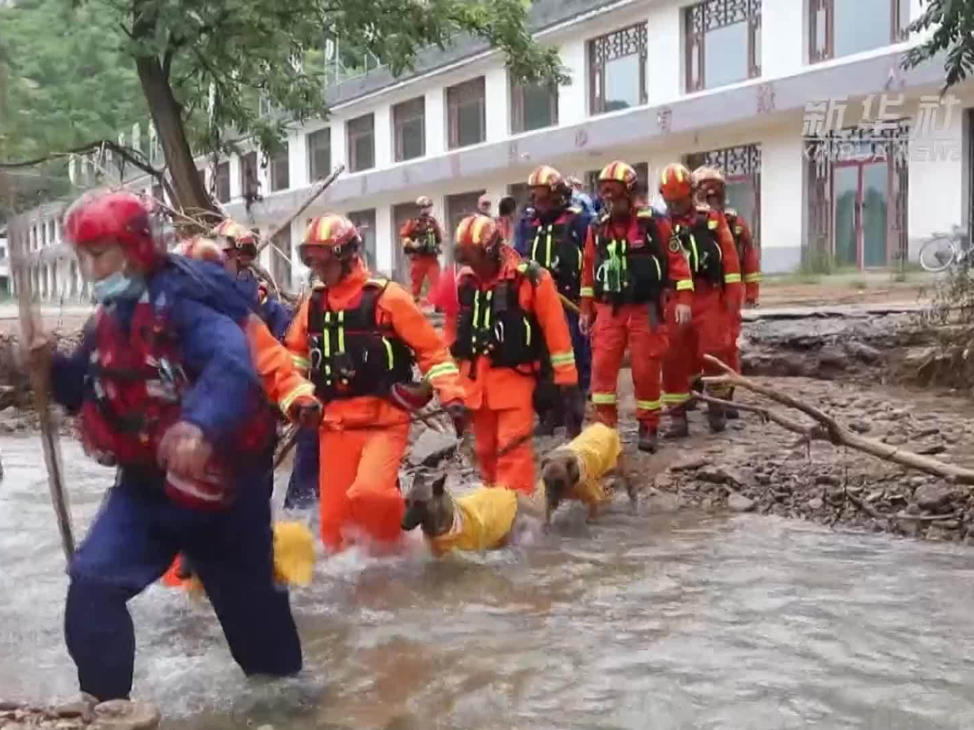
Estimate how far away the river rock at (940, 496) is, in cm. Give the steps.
Endpoints: (912, 499), (963, 493)
Real span: about 29.4 cm
Apparent span = sqrt((963 - 912)^2 + (499 - 493)^2) = 51 px
Focal length: about 1250 px
Distance = focal length * real span / apparent span = 1250 * 29.4 / 51 = 720.6 cm
